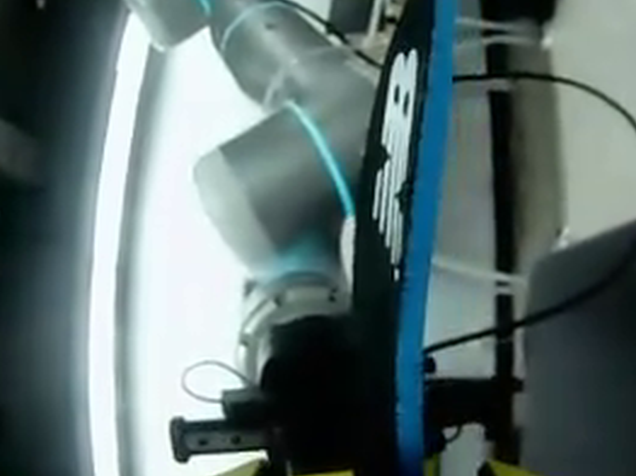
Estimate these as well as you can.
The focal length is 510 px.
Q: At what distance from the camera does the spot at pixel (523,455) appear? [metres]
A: I'd say 0.69 m.
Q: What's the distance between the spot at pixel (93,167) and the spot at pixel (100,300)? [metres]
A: That's roughly 0.77 m.
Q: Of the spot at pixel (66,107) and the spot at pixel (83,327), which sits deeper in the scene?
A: It's the spot at pixel (66,107).
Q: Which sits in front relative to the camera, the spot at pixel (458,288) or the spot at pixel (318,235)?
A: The spot at pixel (318,235) is in front.
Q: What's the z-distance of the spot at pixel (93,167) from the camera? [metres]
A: It's 2.80 m away.
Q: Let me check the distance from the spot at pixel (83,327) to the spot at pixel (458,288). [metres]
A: ~2.22 m
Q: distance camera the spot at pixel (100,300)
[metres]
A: The spot at pixel (100,300) sits about 2.74 m away.
